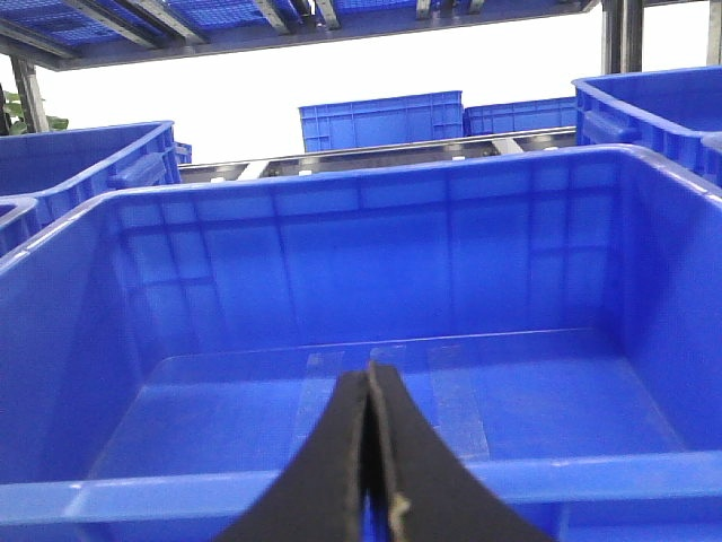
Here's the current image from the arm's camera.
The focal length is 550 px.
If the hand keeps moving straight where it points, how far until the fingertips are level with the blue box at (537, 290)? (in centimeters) 33.4
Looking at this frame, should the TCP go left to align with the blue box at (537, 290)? Nope.
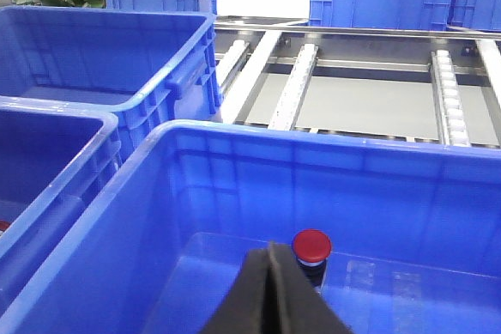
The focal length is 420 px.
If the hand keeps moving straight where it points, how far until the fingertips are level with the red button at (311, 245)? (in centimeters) 26.8
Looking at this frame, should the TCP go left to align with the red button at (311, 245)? Nope.
